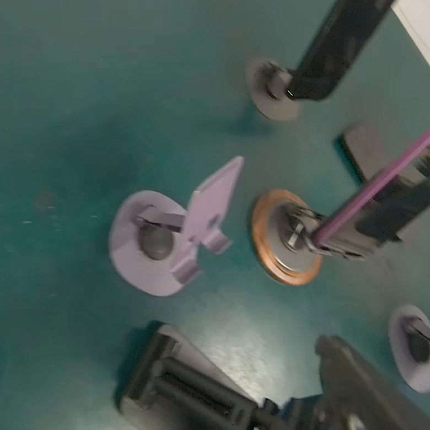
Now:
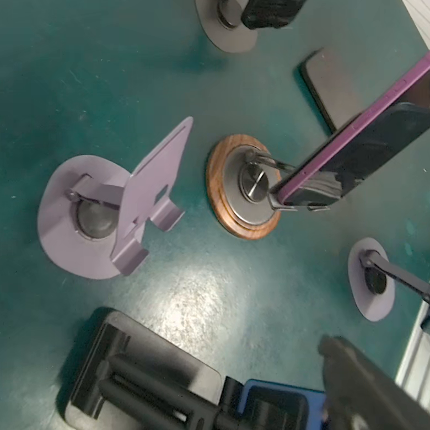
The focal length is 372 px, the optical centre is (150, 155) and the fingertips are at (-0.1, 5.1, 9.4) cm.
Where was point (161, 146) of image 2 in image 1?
[218, 175]
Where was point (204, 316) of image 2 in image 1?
[245, 348]
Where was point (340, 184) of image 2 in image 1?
[376, 239]
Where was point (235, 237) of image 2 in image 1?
[276, 281]
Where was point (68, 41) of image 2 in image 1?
[142, 101]
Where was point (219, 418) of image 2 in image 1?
[257, 411]
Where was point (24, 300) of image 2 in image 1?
[96, 301]
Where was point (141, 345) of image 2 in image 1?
[189, 355]
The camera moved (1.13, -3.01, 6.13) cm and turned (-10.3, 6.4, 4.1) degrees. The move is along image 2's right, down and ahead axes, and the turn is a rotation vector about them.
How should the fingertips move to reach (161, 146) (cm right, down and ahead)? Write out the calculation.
In image 1: (218, 175)
Lens distortion: small, but non-square pixels can throw off triangulation
Depth ≈ 18.8 cm
Right of the camera = (x - centre x) × depth / focal length = (161 - 150) × 18.8 / 372 = 0.6 cm
Down from the camera = (y - centre y) × depth / focal length = (146 - 155) × 18.8 / 372 = -0.5 cm
Offset = (right, down, depth) - fingertips = (0.6, -0.5, 18.8) - (-0.1, 5.1, 9.4) = (0.7, -5.6, 9.4) cm
Between the fingers? no
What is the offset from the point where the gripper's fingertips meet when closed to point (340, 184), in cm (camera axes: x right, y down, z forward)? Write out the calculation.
In image 1: (376, 239)
Lens distortion: small, but non-square pixels can throw off triangulation
Depth ≈ 28.5 cm
Right of the camera = (x - centre x) × depth / focal length = (340 - 150) × 28.5 / 372 = 14.6 cm
Down from the camera = (y - centre y) × depth / focal length = (184 - 155) × 28.5 / 372 = 2.2 cm
Offset = (right, down, depth) - fingertips = (14.6, 2.2, 28.5) - (-0.1, 5.1, 9.4) = (14.7, -2.9, 19.1) cm
Between the fingers? no
